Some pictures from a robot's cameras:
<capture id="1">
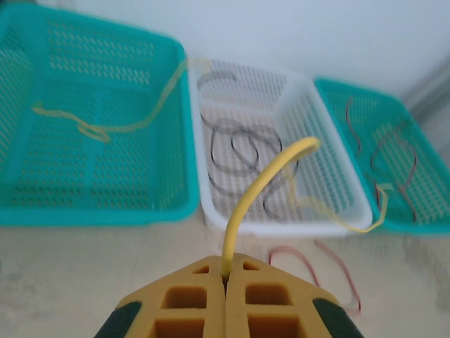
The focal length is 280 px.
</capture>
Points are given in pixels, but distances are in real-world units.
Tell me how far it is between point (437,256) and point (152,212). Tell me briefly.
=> About 59.5 cm apart.
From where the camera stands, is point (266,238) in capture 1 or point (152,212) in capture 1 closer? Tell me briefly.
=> Point (152,212) in capture 1, by the look of it.
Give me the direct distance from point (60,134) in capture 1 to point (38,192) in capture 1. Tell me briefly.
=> Somewhere around 10.0 cm.
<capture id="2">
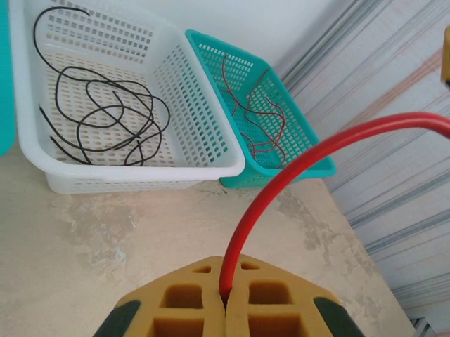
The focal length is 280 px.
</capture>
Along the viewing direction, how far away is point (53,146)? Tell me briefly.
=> 34.2 cm or so.
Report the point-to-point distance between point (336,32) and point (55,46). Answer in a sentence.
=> My estimate is 70.4 cm.
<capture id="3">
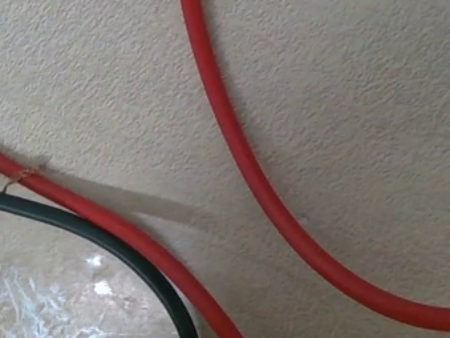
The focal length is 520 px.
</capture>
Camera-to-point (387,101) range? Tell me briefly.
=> 7.9 cm.
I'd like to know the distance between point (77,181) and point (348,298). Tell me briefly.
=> Best guess: 5.4 cm.
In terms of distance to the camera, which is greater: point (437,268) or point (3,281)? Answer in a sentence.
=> It would be point (3,281).
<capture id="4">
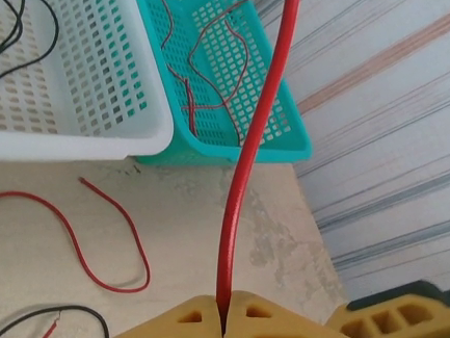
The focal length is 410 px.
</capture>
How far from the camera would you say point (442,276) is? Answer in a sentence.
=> It's roughly 66.3 cm from the lens.
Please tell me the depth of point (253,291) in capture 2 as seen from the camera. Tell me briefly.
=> Depth: 7.1 cm.
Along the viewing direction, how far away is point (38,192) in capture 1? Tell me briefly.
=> Around 35.9 cm.
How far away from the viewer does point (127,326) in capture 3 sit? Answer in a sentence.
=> It's roughly 10.3 cm from the lens.
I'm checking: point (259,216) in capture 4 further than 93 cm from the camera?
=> no
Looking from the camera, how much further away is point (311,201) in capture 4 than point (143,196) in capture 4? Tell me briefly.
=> Estimated 35.6 cm.
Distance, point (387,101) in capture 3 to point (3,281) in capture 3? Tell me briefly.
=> Somewhere around 8.4 cm.
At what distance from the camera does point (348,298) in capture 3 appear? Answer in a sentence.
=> The depth is 8.8 cm.
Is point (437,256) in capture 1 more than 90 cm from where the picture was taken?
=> no
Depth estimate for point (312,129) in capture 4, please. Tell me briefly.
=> 78.5 cm from the camera.
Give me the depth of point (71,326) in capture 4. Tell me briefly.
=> Close to 32.0 cm.
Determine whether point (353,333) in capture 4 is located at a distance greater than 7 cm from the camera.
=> yes
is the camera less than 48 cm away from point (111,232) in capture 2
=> yes
